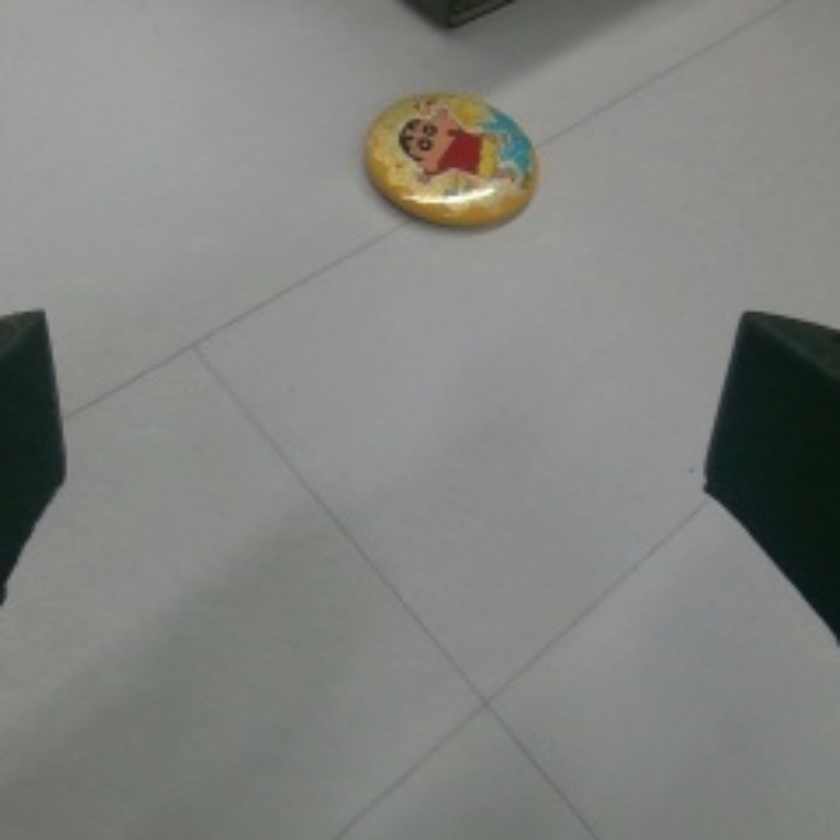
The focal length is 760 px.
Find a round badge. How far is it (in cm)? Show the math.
Pixel: (449, 152)
Edges: (369, 161), (537, 161)
Apparent span = 537 - 369 = 168 px
Actual span ≈ 4.2 cm
Depth = focal length * actual span / apparent span = 760 * 4.2 / 168 = 19.0 cm
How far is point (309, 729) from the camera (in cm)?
12.6
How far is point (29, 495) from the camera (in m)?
0.09
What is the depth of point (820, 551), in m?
0.08
